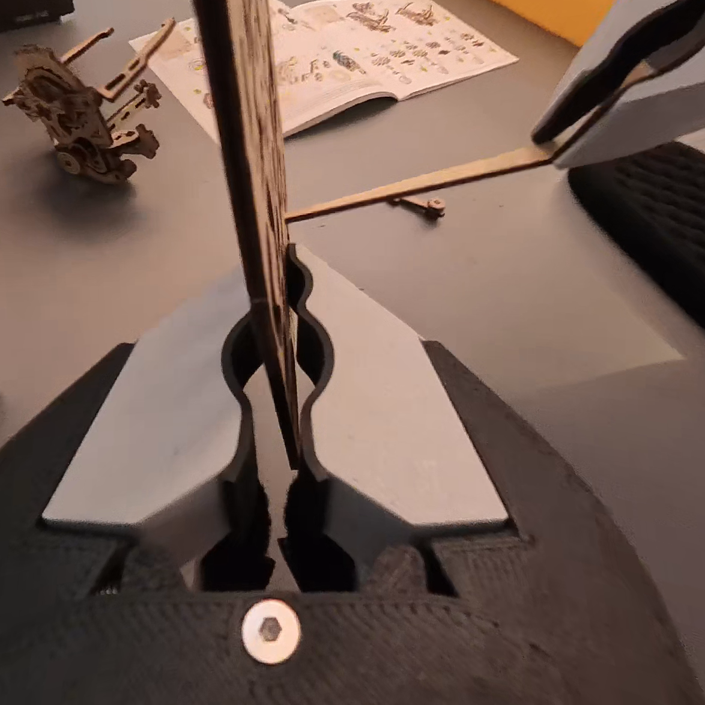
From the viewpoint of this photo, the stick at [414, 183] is 6 in away.
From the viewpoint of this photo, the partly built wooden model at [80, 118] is 8 in away.
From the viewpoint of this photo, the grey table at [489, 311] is 11 in away.
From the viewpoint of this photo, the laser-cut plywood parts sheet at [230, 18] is 2 in away.
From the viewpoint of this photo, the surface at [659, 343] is 12 in away.
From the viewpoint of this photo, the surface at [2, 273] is 8 in away.
